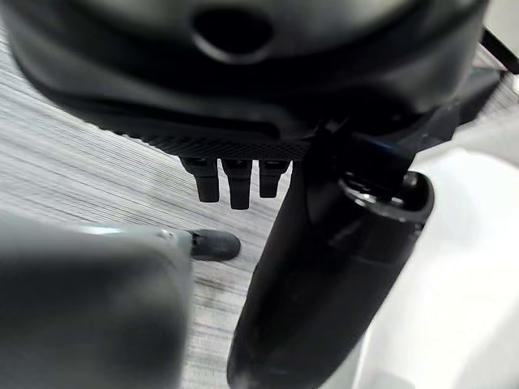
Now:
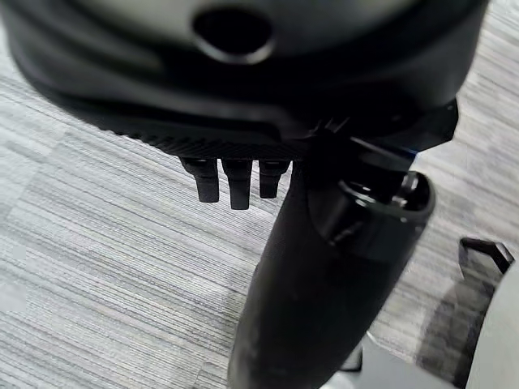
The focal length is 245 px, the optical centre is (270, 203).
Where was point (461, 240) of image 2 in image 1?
hidden
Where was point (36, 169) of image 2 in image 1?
out of view
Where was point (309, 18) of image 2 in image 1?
on the gripper
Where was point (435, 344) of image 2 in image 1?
hidden
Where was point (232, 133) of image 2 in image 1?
on the gripper
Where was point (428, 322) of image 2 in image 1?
hidden
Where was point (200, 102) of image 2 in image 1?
on the gripper
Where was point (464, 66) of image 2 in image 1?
on the gripper
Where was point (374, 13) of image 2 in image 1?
on the gripper
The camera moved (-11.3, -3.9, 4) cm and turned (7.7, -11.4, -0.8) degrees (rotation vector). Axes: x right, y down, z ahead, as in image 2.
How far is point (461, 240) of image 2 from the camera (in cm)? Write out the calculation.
Match in image 1: hidden, so can't triangulate
Estimated depth ≈ 61.9 cm
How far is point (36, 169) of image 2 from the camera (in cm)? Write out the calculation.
Match in image 1: out of view, so can't triangulate
Estimated depth ≈ 54.5 cm
